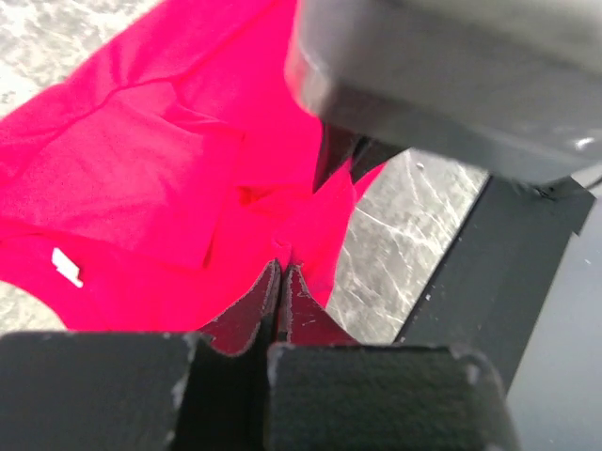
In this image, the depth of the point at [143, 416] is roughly 29 mm.
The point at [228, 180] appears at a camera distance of 360 mm.
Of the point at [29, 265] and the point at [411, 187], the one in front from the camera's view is the point at [29, 265].
